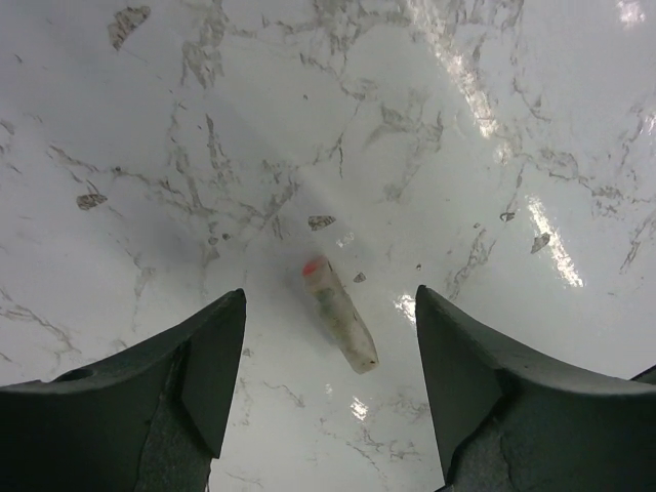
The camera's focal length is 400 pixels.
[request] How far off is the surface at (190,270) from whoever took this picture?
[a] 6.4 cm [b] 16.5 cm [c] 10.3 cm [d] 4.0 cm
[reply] [b]
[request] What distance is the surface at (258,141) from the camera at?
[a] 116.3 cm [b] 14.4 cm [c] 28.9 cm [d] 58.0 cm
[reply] [b]
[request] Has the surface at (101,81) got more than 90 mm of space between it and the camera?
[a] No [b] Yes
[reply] [b]
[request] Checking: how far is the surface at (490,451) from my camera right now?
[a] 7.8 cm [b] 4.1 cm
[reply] [a]
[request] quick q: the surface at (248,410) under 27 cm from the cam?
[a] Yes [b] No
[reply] [a]
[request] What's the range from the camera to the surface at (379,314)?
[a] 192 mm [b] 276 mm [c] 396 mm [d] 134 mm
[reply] [a]
